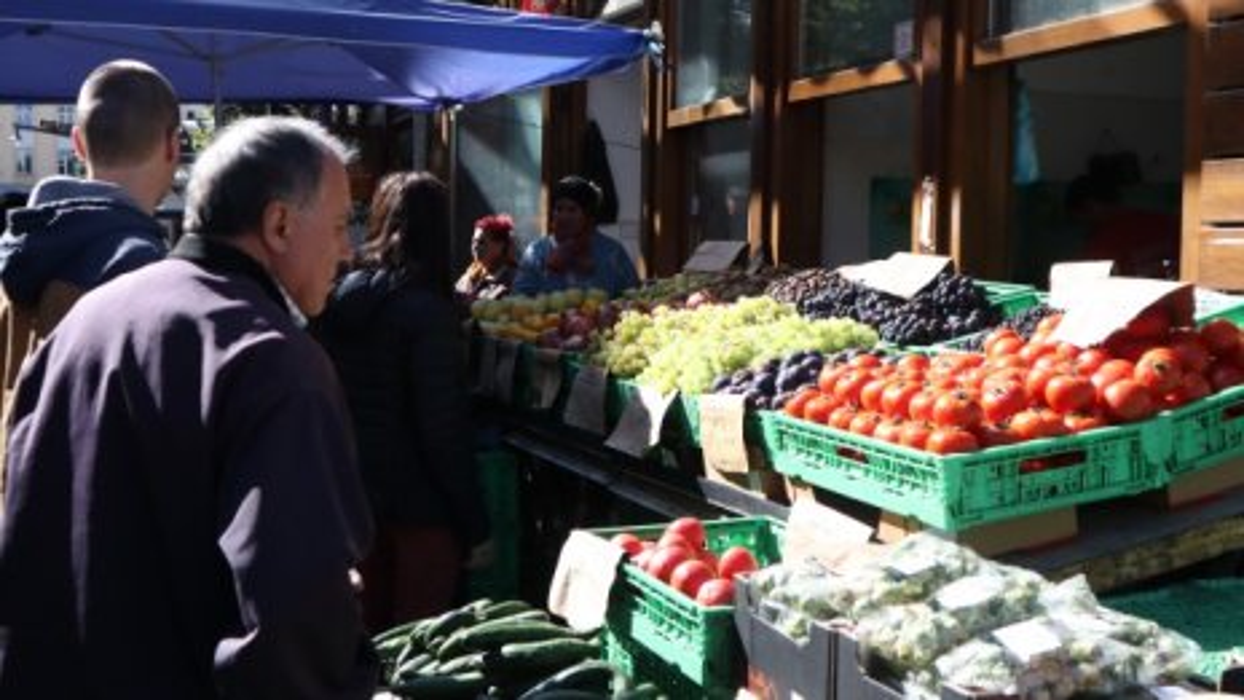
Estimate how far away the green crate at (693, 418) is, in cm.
424.4
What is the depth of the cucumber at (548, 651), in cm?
334.0
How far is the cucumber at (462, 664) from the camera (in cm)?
336.5
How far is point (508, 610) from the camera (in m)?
3.639
